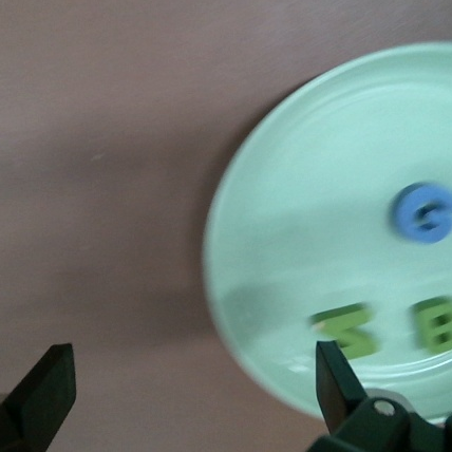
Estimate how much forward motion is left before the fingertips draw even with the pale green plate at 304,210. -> 2.1 inches
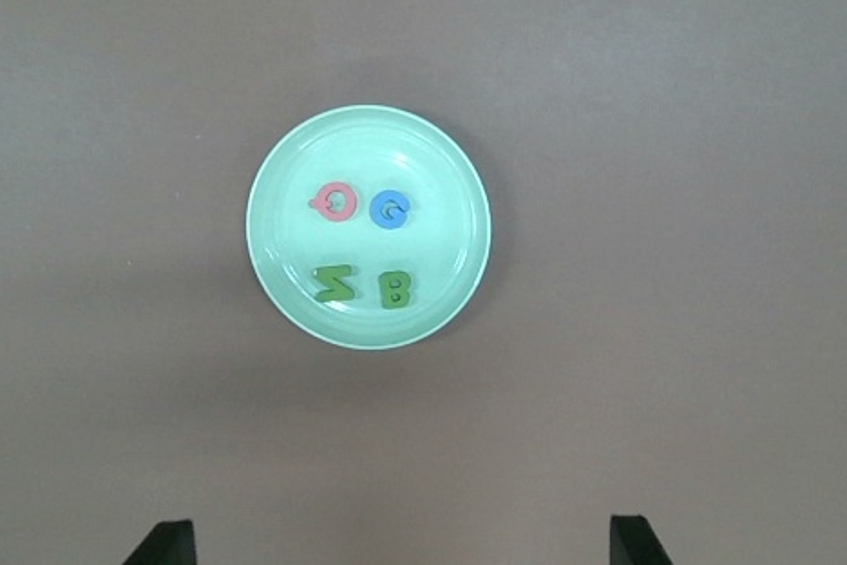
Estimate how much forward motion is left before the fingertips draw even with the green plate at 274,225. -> 16.8 inches
